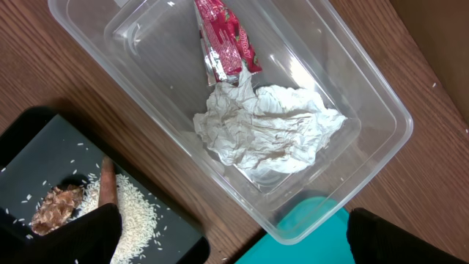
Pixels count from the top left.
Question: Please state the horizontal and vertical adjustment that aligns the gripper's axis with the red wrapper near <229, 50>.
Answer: 0.008 m left; 0.038 m up

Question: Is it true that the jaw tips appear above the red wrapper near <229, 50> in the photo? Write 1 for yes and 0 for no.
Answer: 0

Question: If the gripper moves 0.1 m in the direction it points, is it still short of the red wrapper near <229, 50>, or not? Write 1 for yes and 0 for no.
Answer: 1

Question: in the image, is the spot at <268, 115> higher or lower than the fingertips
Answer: higher

